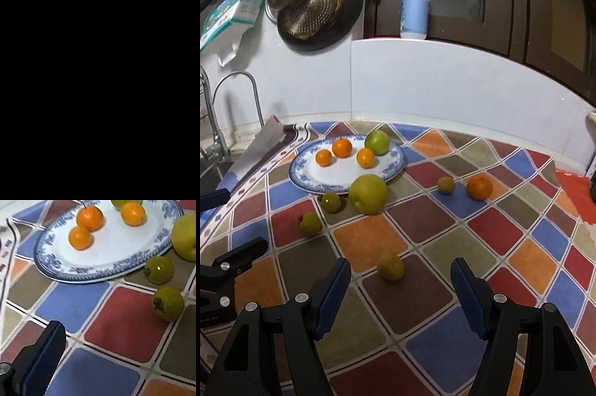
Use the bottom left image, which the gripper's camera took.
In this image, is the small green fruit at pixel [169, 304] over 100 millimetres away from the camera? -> Yep.
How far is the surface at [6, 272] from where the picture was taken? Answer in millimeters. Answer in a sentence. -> Its depth is about 335 millimetres.
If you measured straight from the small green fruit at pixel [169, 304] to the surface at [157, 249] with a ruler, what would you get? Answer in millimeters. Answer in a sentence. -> The distance is about 84 millimetres.
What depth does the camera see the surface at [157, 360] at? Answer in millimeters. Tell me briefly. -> Looks like 171 millimetres.
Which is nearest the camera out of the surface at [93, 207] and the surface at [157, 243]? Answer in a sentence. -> The surface at [157, 243] is closest.
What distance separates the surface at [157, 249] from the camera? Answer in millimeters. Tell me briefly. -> Maybe 235 millimetres.
